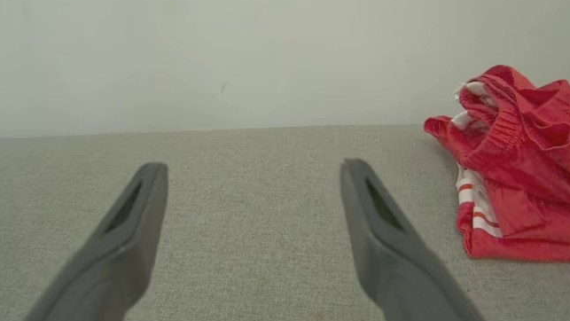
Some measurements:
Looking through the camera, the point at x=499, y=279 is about 26 centimeters away.
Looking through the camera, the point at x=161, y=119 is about 65 centimeters away.
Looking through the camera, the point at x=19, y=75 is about 65 centimeters away.
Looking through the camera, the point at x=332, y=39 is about 58 centimeters away.
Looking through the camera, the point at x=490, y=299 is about 25 centimeters away.
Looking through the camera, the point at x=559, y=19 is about 54 centimeters away.
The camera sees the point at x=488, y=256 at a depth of 27 centimeters.
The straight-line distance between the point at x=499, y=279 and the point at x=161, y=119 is 52 centimeters.
